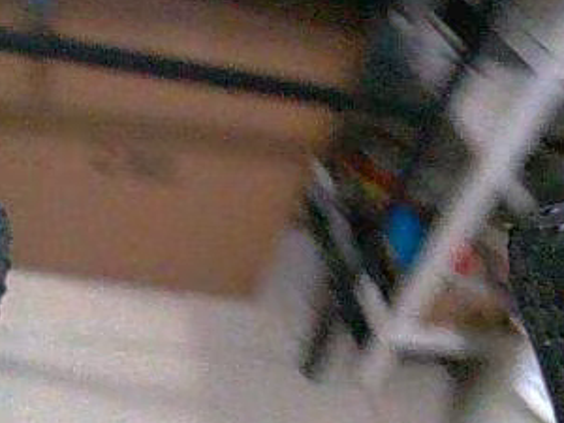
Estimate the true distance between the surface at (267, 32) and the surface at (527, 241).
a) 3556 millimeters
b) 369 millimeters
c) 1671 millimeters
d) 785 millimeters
d)
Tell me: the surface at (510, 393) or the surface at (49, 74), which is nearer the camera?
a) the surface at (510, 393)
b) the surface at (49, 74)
b)
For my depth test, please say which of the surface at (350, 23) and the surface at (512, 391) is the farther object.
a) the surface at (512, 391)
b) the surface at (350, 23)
a)
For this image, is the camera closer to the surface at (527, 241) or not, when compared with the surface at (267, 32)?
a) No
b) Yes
b)
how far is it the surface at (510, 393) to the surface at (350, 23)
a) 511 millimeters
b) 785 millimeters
a)
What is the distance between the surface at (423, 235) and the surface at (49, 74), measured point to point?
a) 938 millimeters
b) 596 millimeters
b)
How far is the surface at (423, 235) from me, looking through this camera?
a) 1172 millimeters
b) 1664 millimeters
a)
